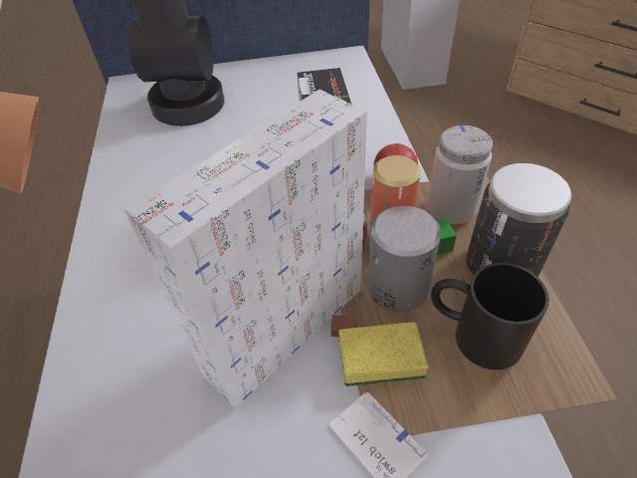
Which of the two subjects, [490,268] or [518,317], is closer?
[490,268]

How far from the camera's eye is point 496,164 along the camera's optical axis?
170.0cm

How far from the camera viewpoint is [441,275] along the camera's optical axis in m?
0.61

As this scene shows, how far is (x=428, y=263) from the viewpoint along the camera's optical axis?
1.709 feet

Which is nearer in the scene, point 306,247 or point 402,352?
point 306,247

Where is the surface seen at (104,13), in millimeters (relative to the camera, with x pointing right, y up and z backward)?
(-391, 411, -893)

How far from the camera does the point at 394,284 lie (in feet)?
1.77

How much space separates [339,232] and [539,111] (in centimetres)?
171.4

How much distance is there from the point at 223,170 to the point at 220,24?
0.69 metres

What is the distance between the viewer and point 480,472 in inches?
18.17

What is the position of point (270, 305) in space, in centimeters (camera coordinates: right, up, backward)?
(-4.5, -6.2, -45.6)

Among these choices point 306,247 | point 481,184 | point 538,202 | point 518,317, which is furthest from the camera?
point 481,184

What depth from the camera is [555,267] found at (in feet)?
4.58

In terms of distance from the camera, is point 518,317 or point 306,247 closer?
point 306,247

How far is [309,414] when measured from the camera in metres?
0.51

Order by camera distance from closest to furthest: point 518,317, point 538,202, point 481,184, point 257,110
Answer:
point 538,202
point 518,317
point 481,184
point 257,110

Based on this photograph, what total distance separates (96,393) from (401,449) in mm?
328

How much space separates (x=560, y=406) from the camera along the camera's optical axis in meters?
0.50

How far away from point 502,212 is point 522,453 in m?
0.24

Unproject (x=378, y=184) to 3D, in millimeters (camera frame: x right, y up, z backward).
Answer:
(67, 61, -548)

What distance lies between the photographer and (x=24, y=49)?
2433mm

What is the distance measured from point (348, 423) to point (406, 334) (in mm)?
112

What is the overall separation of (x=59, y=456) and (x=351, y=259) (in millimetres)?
357
